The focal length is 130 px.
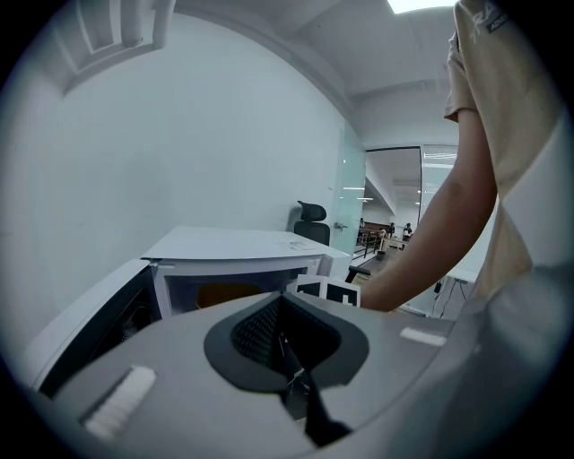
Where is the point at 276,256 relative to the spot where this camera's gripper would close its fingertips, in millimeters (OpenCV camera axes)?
(-23, 0, 138)

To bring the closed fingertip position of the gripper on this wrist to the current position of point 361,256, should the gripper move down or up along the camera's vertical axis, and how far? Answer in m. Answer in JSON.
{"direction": "down", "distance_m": 0.769}

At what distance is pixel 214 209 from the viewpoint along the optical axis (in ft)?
2.43

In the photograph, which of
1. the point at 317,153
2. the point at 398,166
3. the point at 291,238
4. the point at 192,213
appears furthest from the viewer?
the point at 398,166

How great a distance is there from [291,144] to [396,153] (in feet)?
9.31

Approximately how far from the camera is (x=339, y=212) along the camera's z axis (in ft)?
5.20

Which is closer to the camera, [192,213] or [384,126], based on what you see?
[192,213]

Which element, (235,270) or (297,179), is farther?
(297,179)

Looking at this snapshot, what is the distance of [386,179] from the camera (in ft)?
11.36

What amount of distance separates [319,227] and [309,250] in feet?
2.93

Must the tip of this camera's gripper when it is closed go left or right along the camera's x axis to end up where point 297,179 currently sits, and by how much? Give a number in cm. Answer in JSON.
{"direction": "right", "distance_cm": 10.0}

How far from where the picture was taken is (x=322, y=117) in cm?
119.7

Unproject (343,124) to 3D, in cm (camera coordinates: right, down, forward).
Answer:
(78.4, -139.7, 147.1)

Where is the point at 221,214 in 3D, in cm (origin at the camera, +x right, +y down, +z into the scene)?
(-37.9, -8.1, 77.5)

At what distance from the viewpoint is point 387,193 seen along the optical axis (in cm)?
377.7

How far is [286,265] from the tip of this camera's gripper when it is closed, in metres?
0.16

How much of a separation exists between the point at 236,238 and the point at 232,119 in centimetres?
80.9

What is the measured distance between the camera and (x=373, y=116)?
5.527 feet

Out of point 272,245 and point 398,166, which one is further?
point 398,166

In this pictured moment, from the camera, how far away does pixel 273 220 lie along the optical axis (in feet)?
3.39

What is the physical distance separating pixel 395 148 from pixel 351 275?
203.0 cm

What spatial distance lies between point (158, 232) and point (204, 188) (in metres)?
0.34

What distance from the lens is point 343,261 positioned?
0.31 metres

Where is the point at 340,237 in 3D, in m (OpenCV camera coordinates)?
(0.714, 0.116, 1.659)

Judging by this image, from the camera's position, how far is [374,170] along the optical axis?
2880mm

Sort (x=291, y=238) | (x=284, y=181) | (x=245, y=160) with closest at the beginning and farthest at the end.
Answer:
(x=291, y=238), (x=245, y=160), (x=284, y=181)

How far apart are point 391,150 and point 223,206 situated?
2.52m
